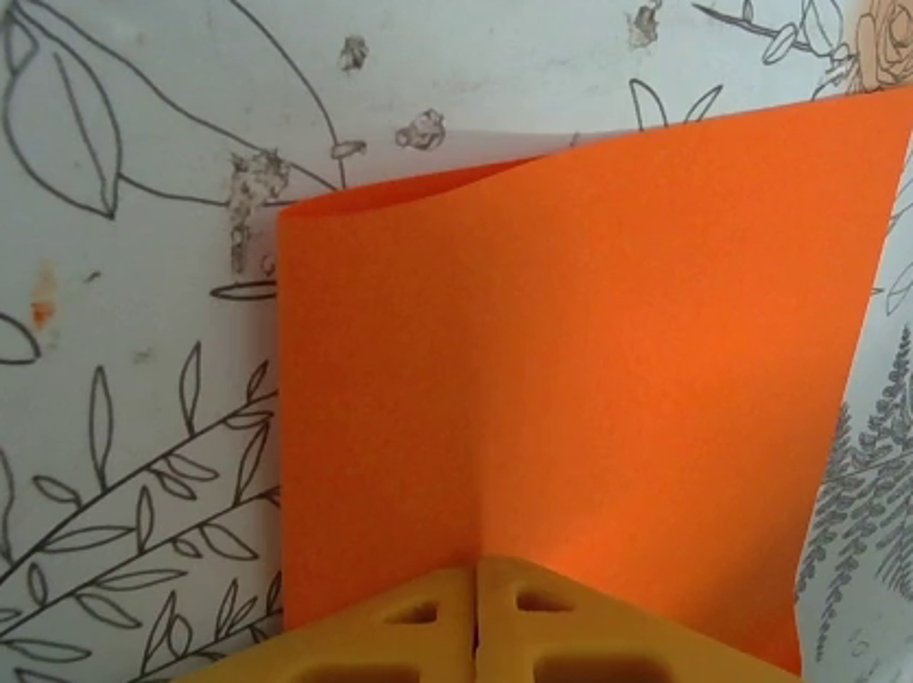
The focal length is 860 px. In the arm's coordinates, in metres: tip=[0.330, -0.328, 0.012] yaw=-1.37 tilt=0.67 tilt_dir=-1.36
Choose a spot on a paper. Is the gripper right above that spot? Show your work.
Paper: pixel (597, 350)
Going straight down, the gripper lands at: (468, 599)
Offset right in the picture ≈ 0.017 m
Offset up in the picture ≈ 0.025 m
Picture right, in the arm's axes = (cos(yaw), sin(yaw)) = (cos(-1.37), sin(-1.37)) = (0.199, -0.980)
Picture up, in the arm's axes = (-sin(yaw), cos(yaw)) = (0.980, 0.199)
Move = offset right * picture right + offset up * picture up = 0.017 * (0.199, -0.980) + 0.025 * (0.980, 0.199) = (0.028, -0.012) m
New position = tip + move = (0.330, -0.328) + (0.028, -0.012) = (0.358, -0.340) m
Distance to move = sqrt(0.028^2 + (-0.012)^2) = 0.030 m
Lined up (within 0.02 m)? 0.030 >= 0.02, so no
